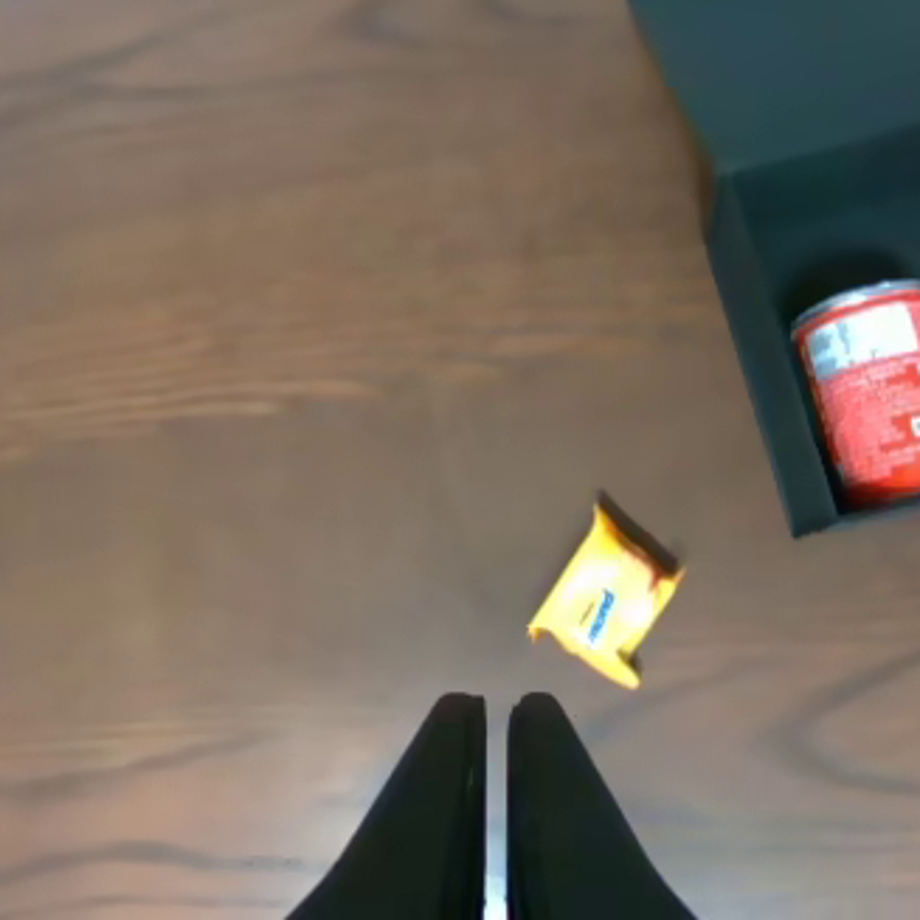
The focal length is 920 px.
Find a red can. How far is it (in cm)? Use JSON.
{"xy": [890, 392], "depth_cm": 43.0}
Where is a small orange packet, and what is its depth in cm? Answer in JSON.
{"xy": [603, 586], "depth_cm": 47.1}
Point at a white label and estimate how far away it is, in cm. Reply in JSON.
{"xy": [870, 333], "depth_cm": 43.8}
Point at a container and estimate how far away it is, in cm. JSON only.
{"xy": [853, 35], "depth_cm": 48.5}
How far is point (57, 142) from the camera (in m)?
0.619
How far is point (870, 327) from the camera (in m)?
0.439
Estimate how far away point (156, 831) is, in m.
0.499
